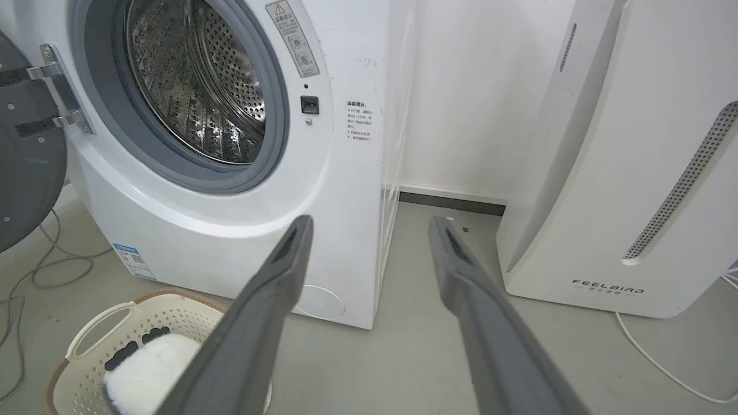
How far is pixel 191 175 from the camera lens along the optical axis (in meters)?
0.501

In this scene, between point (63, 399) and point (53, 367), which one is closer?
point (63, 399)

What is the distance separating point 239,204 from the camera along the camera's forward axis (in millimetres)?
499

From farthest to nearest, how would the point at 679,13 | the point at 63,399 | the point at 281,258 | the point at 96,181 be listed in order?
the point at 96,181 > the point at 63,399 > the point at 679,13 > the point at 281,258

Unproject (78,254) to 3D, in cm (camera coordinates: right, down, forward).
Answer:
(-83.3, 13.4, 79.5)

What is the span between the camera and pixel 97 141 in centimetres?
48.7

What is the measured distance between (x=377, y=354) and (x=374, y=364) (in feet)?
0.076

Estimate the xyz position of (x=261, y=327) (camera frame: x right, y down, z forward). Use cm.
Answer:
(-2.6, 2.9, 6.9)

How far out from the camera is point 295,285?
8.8 cm

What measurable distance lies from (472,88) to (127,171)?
798 mm

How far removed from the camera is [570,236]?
559 mm

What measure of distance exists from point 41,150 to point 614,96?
865mm

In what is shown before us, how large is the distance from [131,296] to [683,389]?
3.979ft

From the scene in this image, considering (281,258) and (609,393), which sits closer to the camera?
(281,258)

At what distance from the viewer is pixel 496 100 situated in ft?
2.547

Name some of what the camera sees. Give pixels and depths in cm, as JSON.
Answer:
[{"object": "plush toy", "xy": [145, 370], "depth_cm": 43.3}, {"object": "basket", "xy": [182, 317], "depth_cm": 55.2}, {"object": "washing machine", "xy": [194, 245], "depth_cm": 56.3}, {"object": "FEELBIRD appliance", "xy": [610, 175], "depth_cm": 47.0}]

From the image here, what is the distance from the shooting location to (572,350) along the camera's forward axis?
0.610 metres

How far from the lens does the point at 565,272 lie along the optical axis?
0.622m
